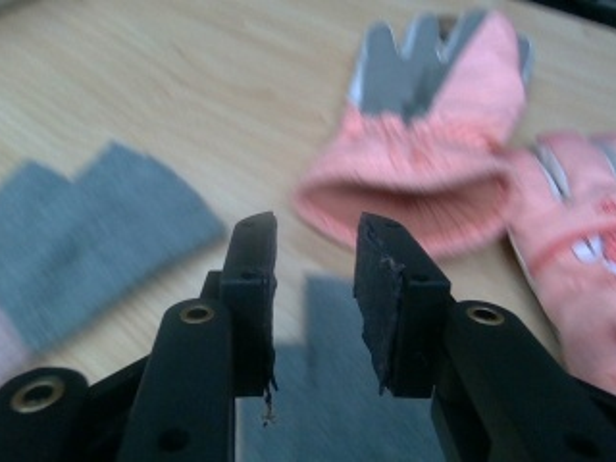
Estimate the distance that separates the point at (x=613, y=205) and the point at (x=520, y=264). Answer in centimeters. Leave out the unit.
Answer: 4.4
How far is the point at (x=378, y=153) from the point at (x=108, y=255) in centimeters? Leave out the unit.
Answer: 13.2
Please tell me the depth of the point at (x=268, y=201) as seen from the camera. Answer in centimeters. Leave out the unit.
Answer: 22.9
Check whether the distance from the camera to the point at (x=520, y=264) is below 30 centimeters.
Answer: yes
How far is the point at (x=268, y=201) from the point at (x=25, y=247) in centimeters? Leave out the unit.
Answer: 12.1
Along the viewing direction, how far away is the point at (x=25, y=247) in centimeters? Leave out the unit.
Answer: 18.5
